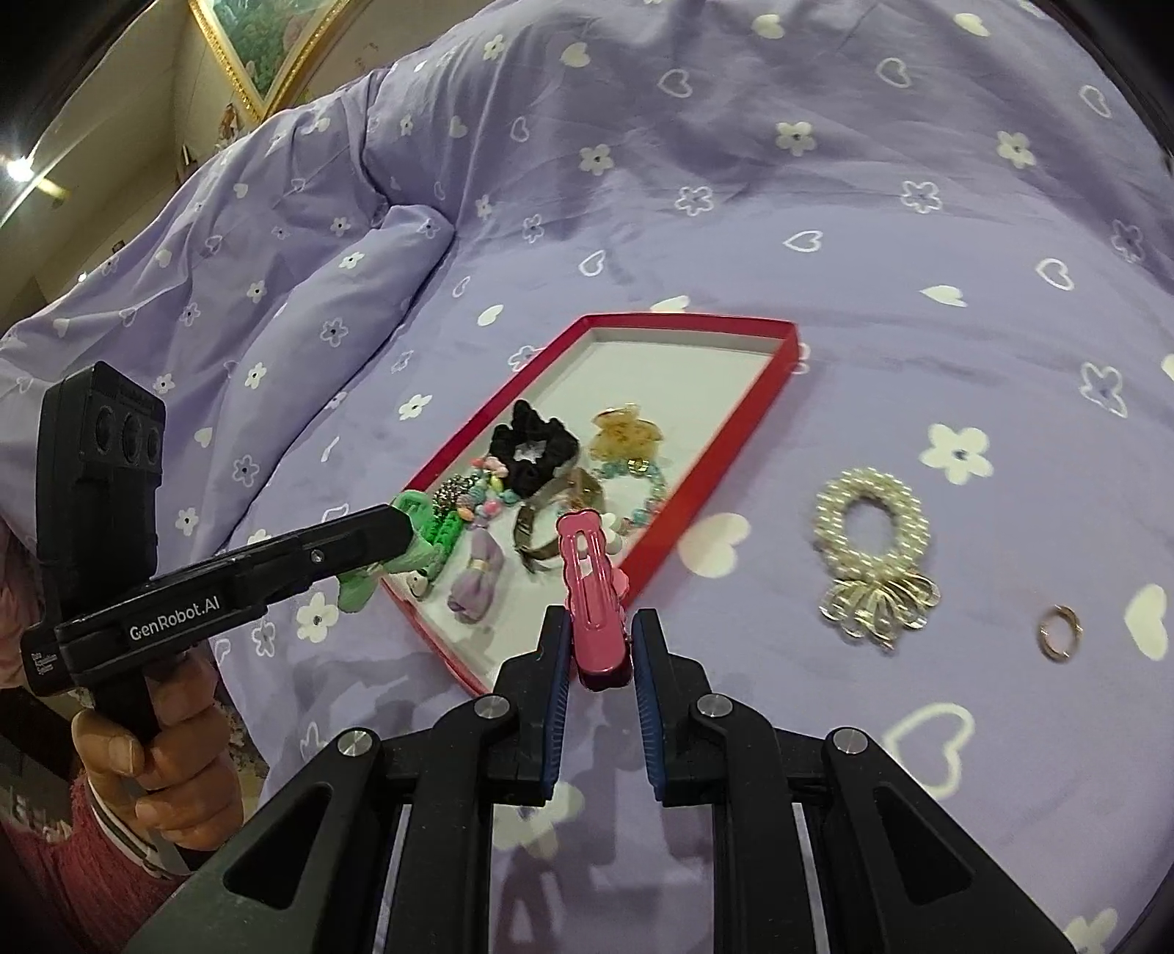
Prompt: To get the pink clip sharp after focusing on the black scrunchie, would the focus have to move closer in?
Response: Yes

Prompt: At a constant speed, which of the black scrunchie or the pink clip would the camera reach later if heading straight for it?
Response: The black scrunchie

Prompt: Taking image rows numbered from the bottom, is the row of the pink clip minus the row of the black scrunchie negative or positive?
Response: Negative

